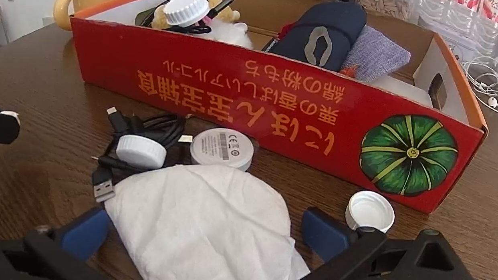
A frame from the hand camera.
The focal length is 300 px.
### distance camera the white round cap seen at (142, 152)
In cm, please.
approx. 16.2 cm

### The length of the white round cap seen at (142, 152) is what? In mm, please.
approx. 29 mm

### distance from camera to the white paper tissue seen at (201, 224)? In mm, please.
approx. 130 mm

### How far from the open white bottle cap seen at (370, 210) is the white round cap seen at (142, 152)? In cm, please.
approx. 13.4 cm

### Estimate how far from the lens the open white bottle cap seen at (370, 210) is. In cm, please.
approx. 14.9 cm

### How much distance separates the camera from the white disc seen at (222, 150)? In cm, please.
approx. 18.8 cm

